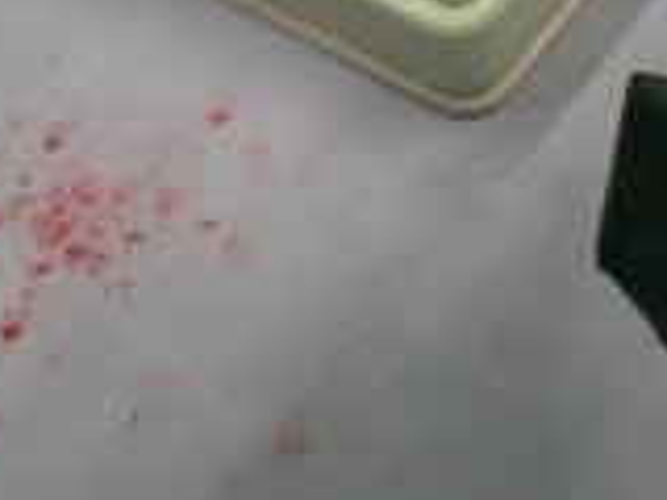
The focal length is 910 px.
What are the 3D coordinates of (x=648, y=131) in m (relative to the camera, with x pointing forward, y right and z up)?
(0.096, 0.031, 0.012)

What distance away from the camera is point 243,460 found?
0.420 ft

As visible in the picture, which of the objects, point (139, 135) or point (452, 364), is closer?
point (452, 364)

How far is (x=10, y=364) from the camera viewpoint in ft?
0.468

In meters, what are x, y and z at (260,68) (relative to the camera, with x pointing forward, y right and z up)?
(0.156, -0.013, 0.032)

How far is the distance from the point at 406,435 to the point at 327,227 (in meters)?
0.034

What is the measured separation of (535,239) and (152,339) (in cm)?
5.9

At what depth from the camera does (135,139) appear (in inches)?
6.15

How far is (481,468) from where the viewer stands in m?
0.121

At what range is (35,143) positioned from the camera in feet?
0.529

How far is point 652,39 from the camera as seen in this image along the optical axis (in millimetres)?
140

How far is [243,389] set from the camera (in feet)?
0.434

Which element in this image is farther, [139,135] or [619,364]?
[139,135]

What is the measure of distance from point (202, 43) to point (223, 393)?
0.066 meters

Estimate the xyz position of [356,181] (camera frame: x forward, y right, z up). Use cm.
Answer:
(14.2, 0.3, 1.1)

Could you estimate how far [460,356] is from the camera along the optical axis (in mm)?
127

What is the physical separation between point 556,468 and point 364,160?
0.053 m

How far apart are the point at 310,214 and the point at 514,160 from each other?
0.103 feet

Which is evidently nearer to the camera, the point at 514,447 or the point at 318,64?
the point at 514,447

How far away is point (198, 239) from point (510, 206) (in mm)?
48

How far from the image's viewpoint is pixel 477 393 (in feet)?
0.409
